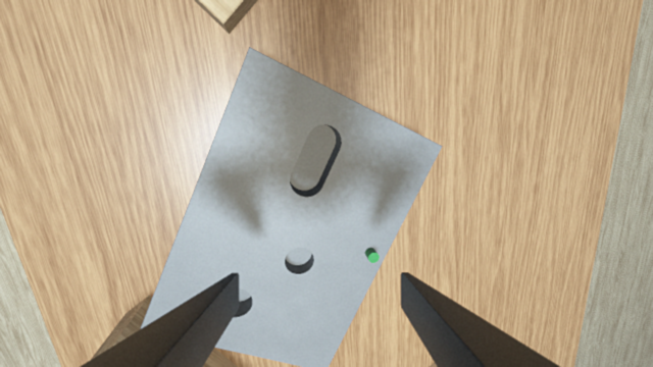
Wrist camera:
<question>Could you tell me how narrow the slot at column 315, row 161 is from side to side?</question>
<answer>2.5 centimetres.</answer>
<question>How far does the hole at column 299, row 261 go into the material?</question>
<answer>1.4 centimetres.</answer>
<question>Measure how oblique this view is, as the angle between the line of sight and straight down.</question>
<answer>17°.</answer>
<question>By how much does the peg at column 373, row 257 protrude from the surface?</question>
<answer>0.9 centimetres.</answer>
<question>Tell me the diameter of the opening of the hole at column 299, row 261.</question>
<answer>2.2 centimetres.</answer>
